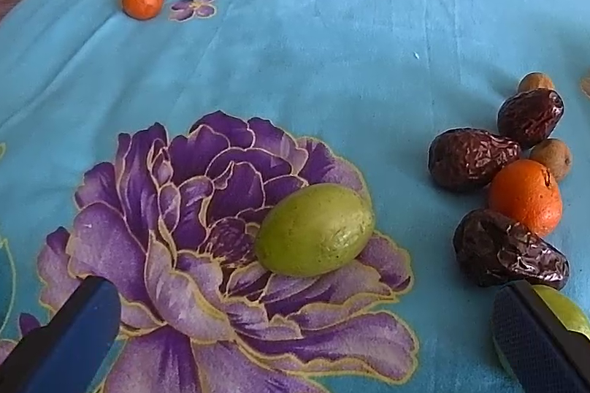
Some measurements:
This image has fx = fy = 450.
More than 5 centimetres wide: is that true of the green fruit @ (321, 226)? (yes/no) No.
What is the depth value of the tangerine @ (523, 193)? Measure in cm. 18.9 centimetres.
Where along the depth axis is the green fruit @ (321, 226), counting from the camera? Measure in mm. 180 millimetres.
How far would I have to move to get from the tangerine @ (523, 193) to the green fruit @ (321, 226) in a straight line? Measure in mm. 95 millimetres.
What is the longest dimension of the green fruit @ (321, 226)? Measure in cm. 5.2 centimetres.
